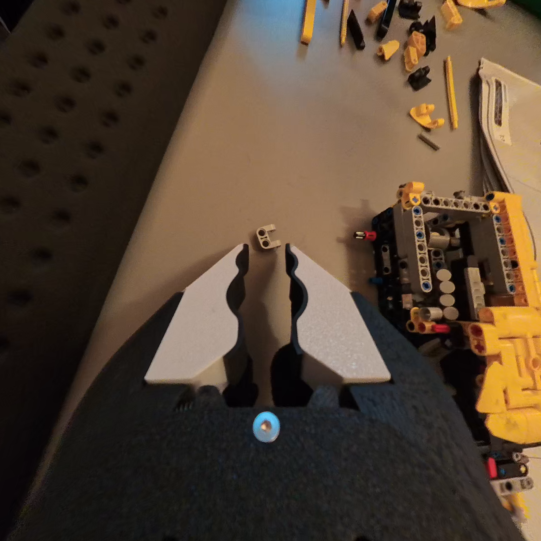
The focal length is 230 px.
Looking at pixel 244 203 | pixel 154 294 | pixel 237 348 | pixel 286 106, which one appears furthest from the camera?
pixel 286 106

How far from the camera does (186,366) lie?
66 millimetres

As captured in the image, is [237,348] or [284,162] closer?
[237,348]

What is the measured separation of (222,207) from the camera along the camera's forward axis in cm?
16.1

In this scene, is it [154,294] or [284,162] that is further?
[284,162]

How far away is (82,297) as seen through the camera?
0.119m

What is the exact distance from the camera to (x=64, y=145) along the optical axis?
0.407 feet

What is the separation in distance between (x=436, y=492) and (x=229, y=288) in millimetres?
80

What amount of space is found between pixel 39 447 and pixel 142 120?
184 millimetres

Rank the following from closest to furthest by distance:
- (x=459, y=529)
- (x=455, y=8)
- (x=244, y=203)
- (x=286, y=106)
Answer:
(x=459, y=529) < (x=244, y=203) < (x=286, y=106) < (x=455, y=8)

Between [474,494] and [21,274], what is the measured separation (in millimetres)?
177

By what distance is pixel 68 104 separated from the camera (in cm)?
12.8

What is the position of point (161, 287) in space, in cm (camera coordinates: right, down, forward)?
(-6.9, 1.1, 14.3)

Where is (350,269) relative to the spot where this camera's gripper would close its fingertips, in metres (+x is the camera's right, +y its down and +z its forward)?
(0.063, 0.015, 0.022)

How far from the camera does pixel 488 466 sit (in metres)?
0.139

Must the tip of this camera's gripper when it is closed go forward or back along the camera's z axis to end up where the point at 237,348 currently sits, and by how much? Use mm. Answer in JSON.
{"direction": "back", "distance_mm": 81}

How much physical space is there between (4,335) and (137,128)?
12.7 cm

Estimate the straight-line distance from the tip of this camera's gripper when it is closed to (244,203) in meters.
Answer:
0.040

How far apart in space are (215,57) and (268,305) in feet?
0.655

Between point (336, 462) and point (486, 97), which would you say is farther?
point (486, 97)

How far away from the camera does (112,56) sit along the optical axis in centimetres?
13.8

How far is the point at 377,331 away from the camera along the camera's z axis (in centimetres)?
7.7

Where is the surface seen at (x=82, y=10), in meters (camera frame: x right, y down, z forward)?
(-0.115, -0.160, 0.140)

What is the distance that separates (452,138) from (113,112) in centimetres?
28.9

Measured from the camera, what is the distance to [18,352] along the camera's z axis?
0.344 ft

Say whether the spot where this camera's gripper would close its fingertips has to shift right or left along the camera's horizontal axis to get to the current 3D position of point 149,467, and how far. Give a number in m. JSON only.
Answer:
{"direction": "left", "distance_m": 0.023}

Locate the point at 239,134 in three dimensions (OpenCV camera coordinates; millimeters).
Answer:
(-24, -104, 174)
